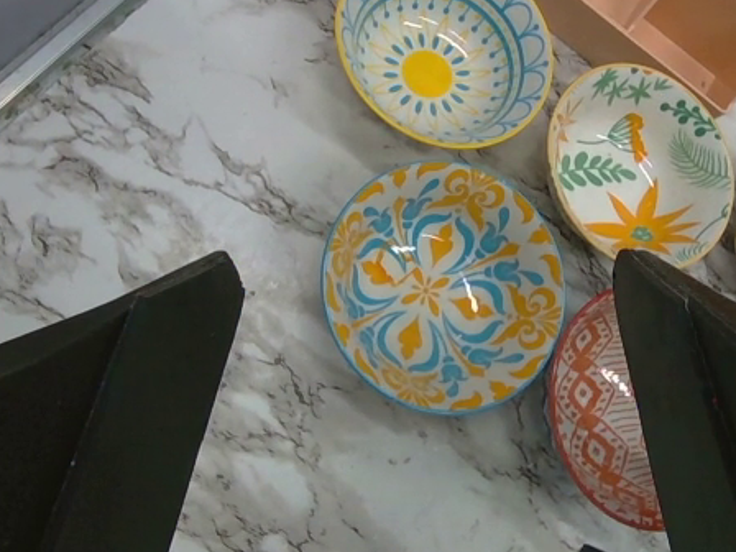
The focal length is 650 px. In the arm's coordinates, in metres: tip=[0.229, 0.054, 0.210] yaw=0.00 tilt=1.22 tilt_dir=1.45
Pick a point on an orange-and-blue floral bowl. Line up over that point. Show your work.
Orange-and-blue floral bowl: pixel (442, 281)
Going straight down, the gripper lands at: (336, 331)
Gap right in the picture ≈ 0.062 m
Gap up in the picture ≈ 0.032 m
Picture right, in the arm's axes = (cos(yaw), sin(yaw)) = (cos(0.00), sin(0.00)) = (1.000, 0.000)
Picture up, in the arm's axes = (-sin(yaw), cos(yaw)) = (0.000, 1.000)
Move = gap right × picture right + gap up × picture up = 0.062 × (1.000, 0.000) + 0.032 × (0.000, 1.000) = (0.062, 0.032) m
Goal = tip + move = (0.229, 0.054) + (0.062, 0.032) = (0.291, 0.086) m
Distance to move = √(0.062² + 0.032²) = 0.070 m
Lined up before moving (within 0.02 m)? 0.070 ≥ 0.02, so no
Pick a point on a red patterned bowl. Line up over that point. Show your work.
Red patterned bowl: pixel (592, 409)
Going straight down, the gripper lands at: (336, 331)
Gap right in the picture ≈ 0.149 m
Gap up in the picture ≈ -0.035 m
Picture right, in the arm's axes = (cos(yaw), sin(yaw)) = (cos(0.00), sin(0.00)) = (1.000, 0.000)
Picture up, in the arm's axes = (-sin(yaw), cos(yaw)) = (0.000, 1.000)
Move = gap right × picture right + gap up × picture up = 0.149 × (1.000, 0.000) + (-0.035) × (0.000, 1.000) = (0.149, -0.035) m
Goal = tip + move = (0.229, 0.054) + (0.149, -0.035) = (0.378, 0.019) m
Distance to move = √(0.149² + (-0.035)²) = 0.153 m
Lined up before moving (within 0.02 m)? 0.153 ≥ 0.02, so no
